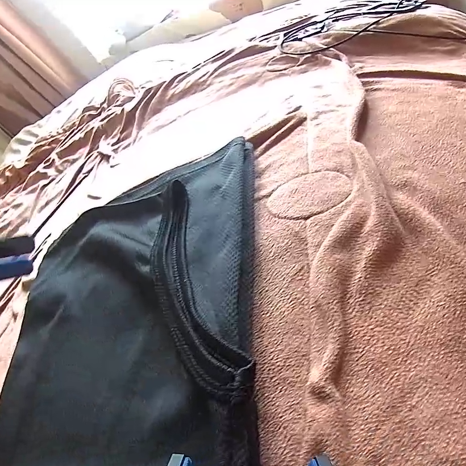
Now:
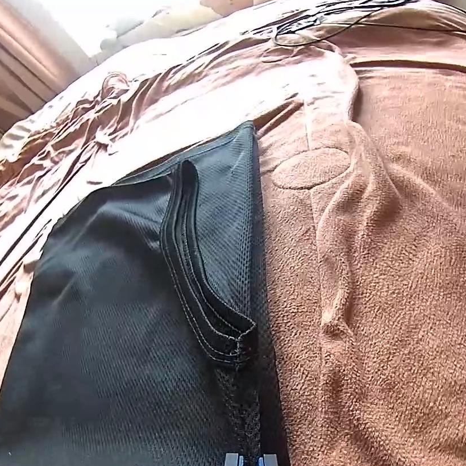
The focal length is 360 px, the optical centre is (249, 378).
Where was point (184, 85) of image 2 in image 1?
[188, 94]
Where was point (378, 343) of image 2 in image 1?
[367, 408]
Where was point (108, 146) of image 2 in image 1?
[111, 158]
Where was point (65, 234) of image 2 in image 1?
[57, 256]
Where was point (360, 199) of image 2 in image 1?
[359, 233]
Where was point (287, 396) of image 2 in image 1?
[268, 461]
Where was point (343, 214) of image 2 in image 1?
[340, 252]
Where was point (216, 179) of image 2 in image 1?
[205, 200]
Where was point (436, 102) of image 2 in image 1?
[447, 118]
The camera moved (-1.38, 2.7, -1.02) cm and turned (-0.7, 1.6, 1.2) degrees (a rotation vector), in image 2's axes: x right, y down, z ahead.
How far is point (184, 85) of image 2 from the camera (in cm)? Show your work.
In image 1: (188, 94)
Lens distortion: too large to triangulate
Depth by eye ≈ 49.0 cm
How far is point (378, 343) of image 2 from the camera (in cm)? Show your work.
In image 1: (367, 408)
Lens distortion: too large to triangulate
Depth by eye ≈ 16.3 cm
